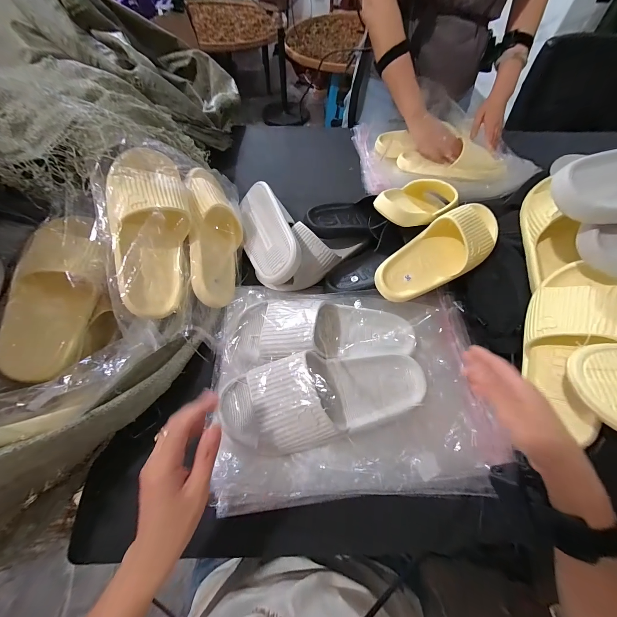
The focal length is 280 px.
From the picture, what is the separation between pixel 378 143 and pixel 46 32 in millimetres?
716

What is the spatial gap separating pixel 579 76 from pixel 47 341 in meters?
1.678

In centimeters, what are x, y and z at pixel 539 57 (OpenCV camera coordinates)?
(83.7, -90.9, 99.9)

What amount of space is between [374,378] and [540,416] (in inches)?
7.08

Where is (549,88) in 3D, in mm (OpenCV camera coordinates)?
(894, -816, 1022)

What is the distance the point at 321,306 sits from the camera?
40.7 cm

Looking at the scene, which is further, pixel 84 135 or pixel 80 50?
pixel 80 50

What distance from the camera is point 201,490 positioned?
25.0cm

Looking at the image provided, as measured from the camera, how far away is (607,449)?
0.345 meters

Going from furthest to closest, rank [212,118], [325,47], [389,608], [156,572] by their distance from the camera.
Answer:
1. [325,47]
2. [212,118]
3. [389,608]
4. [156,572]

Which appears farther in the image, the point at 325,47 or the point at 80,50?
the point at 325,47

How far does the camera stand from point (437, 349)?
1.443 ft

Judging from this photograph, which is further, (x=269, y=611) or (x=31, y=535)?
(x=31, y=535)

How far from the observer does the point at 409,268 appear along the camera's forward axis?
0.458m

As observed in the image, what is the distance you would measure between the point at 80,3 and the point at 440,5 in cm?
71.7

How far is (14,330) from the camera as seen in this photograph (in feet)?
1.237

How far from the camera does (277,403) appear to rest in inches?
13.51

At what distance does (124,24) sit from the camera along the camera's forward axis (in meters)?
0.765

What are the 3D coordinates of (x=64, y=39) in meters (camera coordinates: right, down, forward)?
(-0.453, -0.499, 0.512)

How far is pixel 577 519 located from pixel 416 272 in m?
0.331

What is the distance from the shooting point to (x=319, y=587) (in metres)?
0.318

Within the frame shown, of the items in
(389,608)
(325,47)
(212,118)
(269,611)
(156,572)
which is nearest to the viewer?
(156,572)

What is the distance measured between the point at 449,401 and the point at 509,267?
249 mm
